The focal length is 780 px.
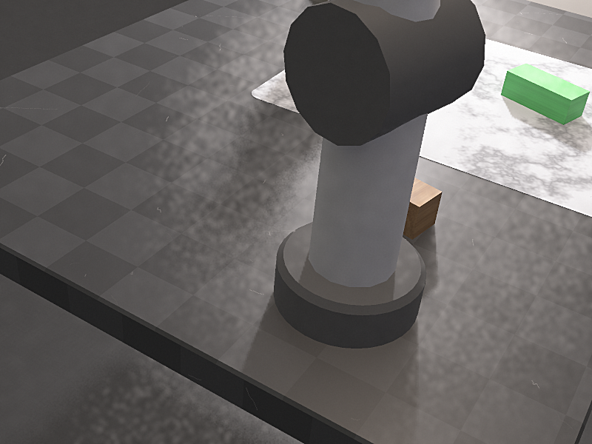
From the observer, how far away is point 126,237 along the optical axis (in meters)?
0.535

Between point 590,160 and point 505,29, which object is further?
point 505,29

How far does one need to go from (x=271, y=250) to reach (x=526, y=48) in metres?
0.479

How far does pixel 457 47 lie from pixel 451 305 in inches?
7.37

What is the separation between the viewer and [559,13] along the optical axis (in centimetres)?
96.6

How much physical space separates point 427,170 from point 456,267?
0.125m

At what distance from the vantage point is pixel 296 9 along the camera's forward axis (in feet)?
2.964

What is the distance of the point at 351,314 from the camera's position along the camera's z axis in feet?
1.460

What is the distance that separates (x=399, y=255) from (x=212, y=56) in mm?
379

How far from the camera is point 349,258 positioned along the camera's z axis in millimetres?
447

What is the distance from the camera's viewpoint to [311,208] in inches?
22.88

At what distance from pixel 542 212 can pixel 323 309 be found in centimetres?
24.1

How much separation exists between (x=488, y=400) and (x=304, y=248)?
0.141m

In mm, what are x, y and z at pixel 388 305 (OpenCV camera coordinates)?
(54, 49, 450)

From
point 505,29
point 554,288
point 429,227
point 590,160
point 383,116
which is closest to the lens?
point 383,116

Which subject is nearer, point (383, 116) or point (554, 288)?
point (383, 116)

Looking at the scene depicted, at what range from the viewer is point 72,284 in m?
0.493

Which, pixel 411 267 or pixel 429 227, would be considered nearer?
pixel 411 267

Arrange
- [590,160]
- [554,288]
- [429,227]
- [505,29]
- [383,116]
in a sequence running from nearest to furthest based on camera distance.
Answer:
[383,116]
[554,288]
[429,227]
[590,160]
[505,29]

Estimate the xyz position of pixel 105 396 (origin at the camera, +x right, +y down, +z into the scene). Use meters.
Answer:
(-0.313, 0.286, 1.274)

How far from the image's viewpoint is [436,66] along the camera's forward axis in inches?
14.81

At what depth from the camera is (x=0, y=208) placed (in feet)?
1.802

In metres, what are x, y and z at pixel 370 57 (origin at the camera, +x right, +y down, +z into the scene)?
(0.034, -0.076, 0.357)
